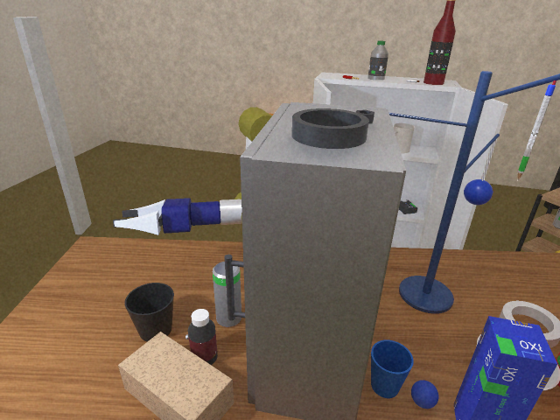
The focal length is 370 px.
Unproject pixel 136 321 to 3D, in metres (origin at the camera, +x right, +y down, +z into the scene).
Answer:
(-0.268, 0.208, 0.691)

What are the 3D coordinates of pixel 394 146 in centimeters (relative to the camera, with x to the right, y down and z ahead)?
(13.7, -7.6, 44.6)

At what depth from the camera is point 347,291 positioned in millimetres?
458

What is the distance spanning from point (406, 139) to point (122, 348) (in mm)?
1319

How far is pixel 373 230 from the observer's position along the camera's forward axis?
411mm

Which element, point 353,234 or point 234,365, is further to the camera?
point 234,365

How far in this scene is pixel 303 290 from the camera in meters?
0.470

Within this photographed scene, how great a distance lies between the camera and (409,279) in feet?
2.915

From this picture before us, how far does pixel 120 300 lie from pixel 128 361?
24.3cm

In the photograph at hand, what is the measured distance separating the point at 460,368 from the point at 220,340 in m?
0.456

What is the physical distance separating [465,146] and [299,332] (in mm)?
455

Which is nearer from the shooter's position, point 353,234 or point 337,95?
point 353,234

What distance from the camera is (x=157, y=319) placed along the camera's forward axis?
69.2 centimetres

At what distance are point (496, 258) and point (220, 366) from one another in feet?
2.538

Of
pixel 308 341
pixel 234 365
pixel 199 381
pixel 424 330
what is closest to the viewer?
pixel 308 341

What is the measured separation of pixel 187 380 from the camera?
0.584 m

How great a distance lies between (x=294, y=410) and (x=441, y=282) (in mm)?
507

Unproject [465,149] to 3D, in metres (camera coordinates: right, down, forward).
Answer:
(0.340, -0.111, 0.679)

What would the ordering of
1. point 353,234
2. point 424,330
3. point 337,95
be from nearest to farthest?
1. point 353,234
2. point 424,330
3. point 337,95

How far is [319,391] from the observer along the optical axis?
1.825 ft

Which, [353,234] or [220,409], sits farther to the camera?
[220,409]

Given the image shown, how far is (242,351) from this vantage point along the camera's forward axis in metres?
0.711

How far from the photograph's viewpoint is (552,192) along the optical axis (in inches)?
67.33
